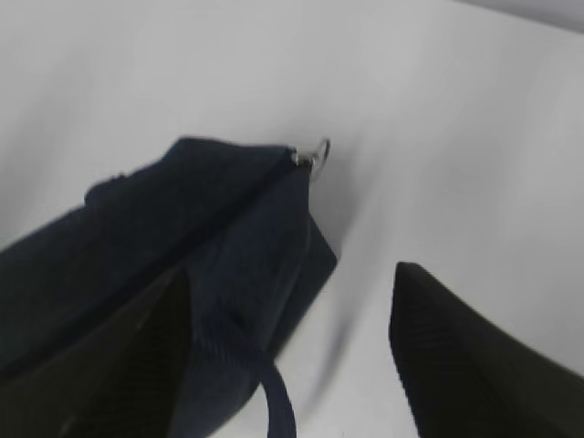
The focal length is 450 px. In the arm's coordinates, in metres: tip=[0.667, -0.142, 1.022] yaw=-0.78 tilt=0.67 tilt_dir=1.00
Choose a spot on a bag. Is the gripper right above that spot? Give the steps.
Bag: at (151, 306)
Where the gripper would land: (333, 301)
Error right in the picture ≈ -0.025 m
Error up in the picture ≈ -0.002 m
Picture right, in the arm's axes = (cos(yaw), sin(yaw)) = (cos(-0.78), sin(-0.78)) = (0.711, -0.703)
Picture up, in the arm's axes = (-sin(yaw), cos(yaw)) = (0.703, 0.711)
Move = error right · picture right + error up · picture up = -0.025 · (0.711, -0.703) + (-0.002) · (0.703, 0.711) = (-0.019, 0.016) m
Target = tip + move = (0.667, -0.142) + (-0.019, 0.016) = (0.648, -0.126) m
Length of the move = √((-0.019)² + 0.016²) = 0.025 m
Lined up (within 0.02 m)? 0.025 ≥ 0.02, so no
